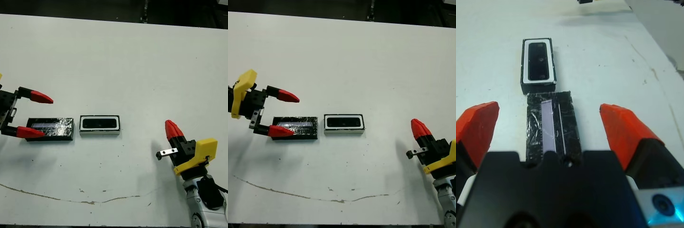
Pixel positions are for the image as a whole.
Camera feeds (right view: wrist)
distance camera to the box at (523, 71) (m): 0.192
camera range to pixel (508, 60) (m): 0.233
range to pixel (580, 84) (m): 0.218
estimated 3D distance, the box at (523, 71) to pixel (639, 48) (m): 0.215
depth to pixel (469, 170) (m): 0.075
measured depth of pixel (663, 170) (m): 0.070
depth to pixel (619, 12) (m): 0.353
